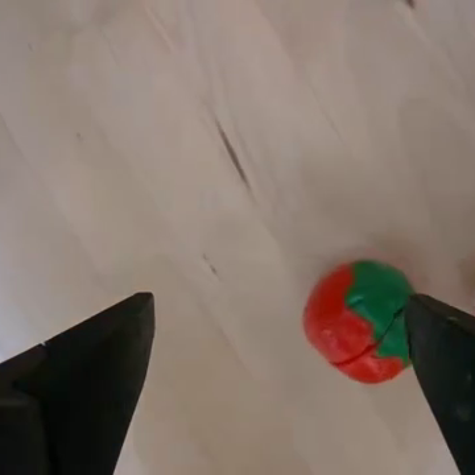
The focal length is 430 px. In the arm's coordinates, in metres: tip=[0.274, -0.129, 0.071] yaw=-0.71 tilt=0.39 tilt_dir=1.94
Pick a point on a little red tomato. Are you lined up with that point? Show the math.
Little red tomato: at (356, 323)
Going straight down, the gripper lands at: (325, 262)
Error right in the image ≈ 0.016 m
Error up in the image ≈ -0.014 m
Image right, in the arm's axes = (cos(yaw), sin(yaw)) = (cos(-0.71), sin(-0.71)) = (0.758, -0.652)
Image up, in the arm's axes = (-sin(yaw), cos(yaw)) = (0.652, 0.758)
Move = error right * image right + error up * image up = 0.016 * (0.758, -0.652) + (-0.014) * (0.652, 0.758) = (0.003, -0.021) m
Target = tip + move = (0.274, -0.129) + (0.003, -0.021) = (0.277, -0.150) m
Distance to move = sqrt(0.003^2 + (-0.021)^2) = 0.021 m
Lined up (within 0.02 m)? 0.021 >= 0.02, so no
